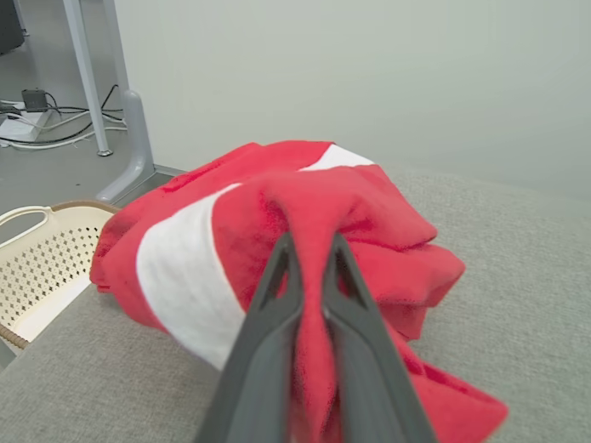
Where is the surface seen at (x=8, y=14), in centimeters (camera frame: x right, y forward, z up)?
(-127.7, 187.2, 92.3)

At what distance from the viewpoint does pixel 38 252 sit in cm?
70.5

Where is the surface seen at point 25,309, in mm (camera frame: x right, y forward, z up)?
(-439, 697, -143)

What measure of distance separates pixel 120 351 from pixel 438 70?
0.60 m

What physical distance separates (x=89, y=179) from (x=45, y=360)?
956 mm

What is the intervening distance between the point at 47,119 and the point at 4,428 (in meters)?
1.40

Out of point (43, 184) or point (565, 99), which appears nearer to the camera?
point (565, 99)

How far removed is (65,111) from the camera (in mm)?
1417

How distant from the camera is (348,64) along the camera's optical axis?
0.69m

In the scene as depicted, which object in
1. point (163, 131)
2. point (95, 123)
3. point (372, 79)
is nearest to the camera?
point (372, 79)

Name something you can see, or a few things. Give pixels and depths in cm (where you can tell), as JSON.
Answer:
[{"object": "basket", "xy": [32, 264], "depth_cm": 69.6}, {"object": "garment", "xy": [372, 222]}]

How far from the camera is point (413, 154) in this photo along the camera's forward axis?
734 mm

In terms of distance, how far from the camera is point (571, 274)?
0.894 feet

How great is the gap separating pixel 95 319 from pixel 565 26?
0.66m

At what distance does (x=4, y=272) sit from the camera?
659 mm

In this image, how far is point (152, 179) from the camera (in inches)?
37.78

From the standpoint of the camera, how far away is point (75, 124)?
1.35 m

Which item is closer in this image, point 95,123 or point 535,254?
point 535,254
